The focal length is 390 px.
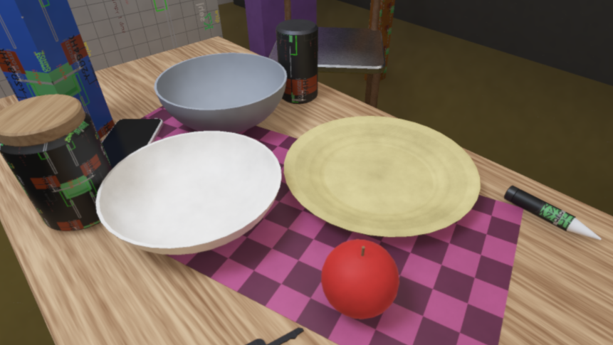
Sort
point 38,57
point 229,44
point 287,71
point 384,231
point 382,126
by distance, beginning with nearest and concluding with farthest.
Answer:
point 384,231, point 38,57, point 382,126, point 287,71, point 229,44

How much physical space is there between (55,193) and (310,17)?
100.73 inches

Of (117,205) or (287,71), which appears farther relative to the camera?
(287,71)

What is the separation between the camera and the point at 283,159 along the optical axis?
53.2 cm

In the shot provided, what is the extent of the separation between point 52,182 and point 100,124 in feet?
0.695

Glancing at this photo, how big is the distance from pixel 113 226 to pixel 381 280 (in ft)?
0.873

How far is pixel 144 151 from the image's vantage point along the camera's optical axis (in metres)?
0.470

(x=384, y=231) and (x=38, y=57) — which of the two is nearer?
(x=384, y=231)

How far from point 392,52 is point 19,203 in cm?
256.0

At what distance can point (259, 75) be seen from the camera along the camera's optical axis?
0.647m

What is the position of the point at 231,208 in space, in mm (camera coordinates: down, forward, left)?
(42, 452, 88)

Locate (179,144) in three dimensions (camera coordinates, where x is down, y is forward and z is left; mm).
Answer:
(-36, 492, 162)

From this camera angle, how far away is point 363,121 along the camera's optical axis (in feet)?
1.877

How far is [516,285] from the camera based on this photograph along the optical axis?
14.55 inches

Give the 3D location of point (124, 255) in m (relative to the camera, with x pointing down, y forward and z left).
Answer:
(0.087, 0.406, 0.190)

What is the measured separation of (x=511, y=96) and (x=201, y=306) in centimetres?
226.6

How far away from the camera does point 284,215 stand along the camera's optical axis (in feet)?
1.469

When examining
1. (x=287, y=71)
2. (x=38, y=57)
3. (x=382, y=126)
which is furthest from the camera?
(x=287, y=71)

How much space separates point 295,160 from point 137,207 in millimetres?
195

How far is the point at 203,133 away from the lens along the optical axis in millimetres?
495

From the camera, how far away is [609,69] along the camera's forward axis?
2.230 m

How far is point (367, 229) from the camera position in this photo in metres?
0.403
